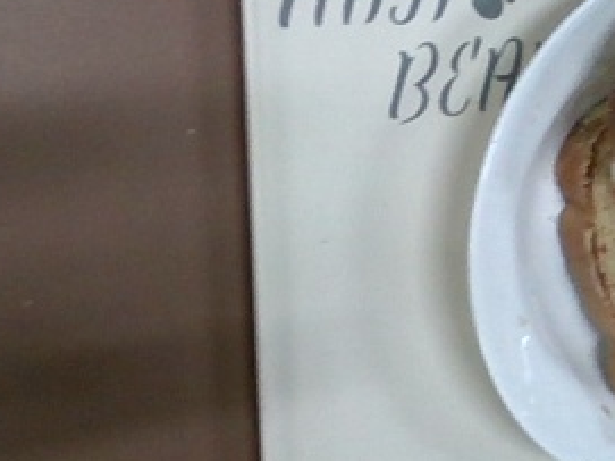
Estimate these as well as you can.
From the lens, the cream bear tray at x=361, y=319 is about 14.1 inches away.
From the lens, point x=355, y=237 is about 13.8 inches away.
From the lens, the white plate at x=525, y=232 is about 14.8 inches away.
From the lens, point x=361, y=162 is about 13.6 inches away.
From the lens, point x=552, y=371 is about 15.0 inches away.
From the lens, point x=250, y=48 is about 12.4 inches away.
